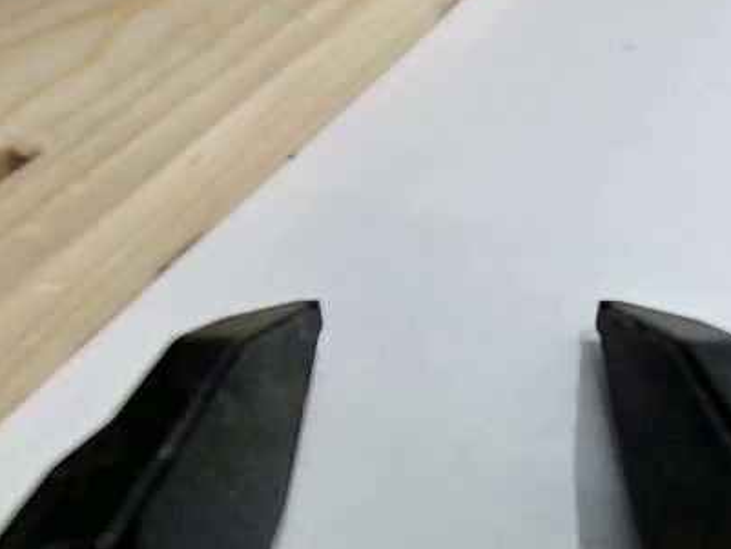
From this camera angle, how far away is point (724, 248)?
9.6cm

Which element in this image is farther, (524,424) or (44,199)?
(44,199)

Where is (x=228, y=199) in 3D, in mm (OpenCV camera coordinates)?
(-31, -17, 133)

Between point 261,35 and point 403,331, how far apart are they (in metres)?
0.083

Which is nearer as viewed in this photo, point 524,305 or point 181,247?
point 524,305

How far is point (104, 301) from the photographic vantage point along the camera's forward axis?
0.115 metres

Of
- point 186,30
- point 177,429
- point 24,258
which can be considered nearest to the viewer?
point 177,429

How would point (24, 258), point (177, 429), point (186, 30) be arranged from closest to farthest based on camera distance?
1. point (177, 429)
2. point (24, 258)
3. point (186, 30)

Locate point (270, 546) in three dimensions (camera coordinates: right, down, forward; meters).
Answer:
(-0.013, 0.039, 0.080)

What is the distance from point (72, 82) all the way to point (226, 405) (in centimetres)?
10.4

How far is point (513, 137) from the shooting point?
0.425ft

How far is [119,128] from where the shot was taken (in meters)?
0.123

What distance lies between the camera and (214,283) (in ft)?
0.387

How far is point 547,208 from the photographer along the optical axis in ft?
0.368

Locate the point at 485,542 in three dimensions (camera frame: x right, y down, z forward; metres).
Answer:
(0.017, 0.037, 0.074)

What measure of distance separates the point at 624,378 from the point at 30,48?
0.166m

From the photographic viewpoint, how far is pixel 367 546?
7.7 centimetres

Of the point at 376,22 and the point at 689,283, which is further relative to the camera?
the point at 376,22

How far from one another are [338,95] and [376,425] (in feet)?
0.312

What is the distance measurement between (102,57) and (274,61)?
4.3cm

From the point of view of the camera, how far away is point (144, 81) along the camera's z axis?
0.441 feet

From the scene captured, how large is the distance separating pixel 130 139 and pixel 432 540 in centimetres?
9.6

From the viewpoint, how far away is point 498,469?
0.262 ft
